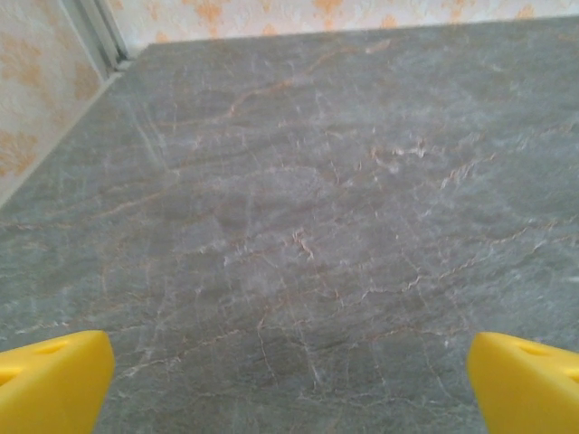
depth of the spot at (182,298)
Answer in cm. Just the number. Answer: 19.2
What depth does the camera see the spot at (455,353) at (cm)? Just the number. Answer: 15.6
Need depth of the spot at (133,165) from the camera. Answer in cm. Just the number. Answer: 27.8
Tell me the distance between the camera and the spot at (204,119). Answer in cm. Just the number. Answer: 30.8
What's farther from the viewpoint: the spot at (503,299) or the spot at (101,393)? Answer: spot at (503,299)
